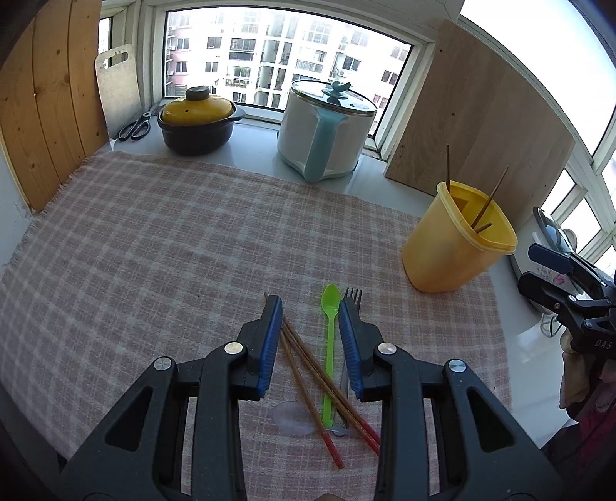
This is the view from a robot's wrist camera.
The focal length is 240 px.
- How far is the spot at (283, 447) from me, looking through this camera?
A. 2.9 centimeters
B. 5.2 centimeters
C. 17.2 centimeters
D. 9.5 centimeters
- C.
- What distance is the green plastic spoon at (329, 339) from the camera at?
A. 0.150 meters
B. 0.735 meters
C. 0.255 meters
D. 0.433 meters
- C.
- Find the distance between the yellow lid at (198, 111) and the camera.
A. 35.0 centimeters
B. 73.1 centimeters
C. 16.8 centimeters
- A.
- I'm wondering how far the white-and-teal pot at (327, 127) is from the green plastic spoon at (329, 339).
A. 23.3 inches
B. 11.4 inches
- B.
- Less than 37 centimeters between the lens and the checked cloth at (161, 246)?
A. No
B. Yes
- B.
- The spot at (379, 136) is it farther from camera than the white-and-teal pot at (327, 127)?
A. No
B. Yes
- B.
